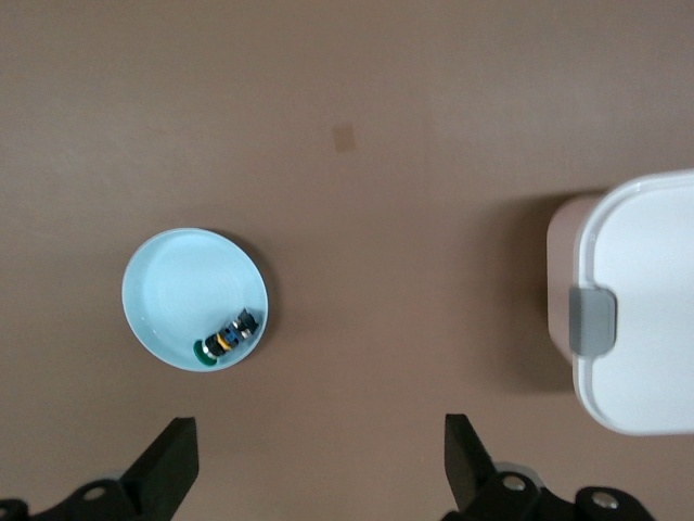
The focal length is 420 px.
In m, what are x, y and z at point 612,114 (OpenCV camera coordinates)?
(0.296, -0.170, 0.471)

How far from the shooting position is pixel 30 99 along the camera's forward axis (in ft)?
1.64

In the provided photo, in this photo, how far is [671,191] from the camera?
342 mm

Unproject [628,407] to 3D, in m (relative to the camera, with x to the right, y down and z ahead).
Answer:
(0.258, 0.132, 0.386)

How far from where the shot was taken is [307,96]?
0.48 meters

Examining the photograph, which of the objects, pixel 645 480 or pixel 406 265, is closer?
pixel 406 265

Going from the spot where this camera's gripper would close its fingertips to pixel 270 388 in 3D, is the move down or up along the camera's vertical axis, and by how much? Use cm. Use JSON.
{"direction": "down", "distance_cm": 10.2}

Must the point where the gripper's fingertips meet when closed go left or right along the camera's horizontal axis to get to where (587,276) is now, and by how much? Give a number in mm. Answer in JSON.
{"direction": "right", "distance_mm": 218}

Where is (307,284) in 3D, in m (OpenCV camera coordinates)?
(-0.054, 0.025, 0.531)

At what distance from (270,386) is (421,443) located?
21.8 cm

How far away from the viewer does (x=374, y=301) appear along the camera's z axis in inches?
20.91

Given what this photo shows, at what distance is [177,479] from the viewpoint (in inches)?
5.20

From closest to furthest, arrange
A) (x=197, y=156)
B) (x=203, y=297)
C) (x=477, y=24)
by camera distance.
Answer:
(x=477, y=24) < (x=197, y=156) < (x=203, y=297)

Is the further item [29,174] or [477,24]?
[29,174]

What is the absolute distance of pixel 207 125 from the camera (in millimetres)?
497

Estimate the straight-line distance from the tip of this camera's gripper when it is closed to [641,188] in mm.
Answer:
332

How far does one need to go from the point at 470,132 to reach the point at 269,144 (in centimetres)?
23.5

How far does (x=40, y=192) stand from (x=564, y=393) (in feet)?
2.35

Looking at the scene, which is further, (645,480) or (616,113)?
(645,480)

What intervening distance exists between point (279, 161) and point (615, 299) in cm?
37.8

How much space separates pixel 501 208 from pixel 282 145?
27.1cm

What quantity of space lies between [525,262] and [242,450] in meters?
0.46

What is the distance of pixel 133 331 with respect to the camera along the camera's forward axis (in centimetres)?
53.5

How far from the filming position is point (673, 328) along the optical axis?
36.9cm

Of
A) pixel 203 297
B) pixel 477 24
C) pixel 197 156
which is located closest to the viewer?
pixel 477 24

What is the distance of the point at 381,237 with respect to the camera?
0.51m

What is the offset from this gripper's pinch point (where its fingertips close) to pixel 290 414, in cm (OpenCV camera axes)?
(-7.2, 14.0, 40.6)
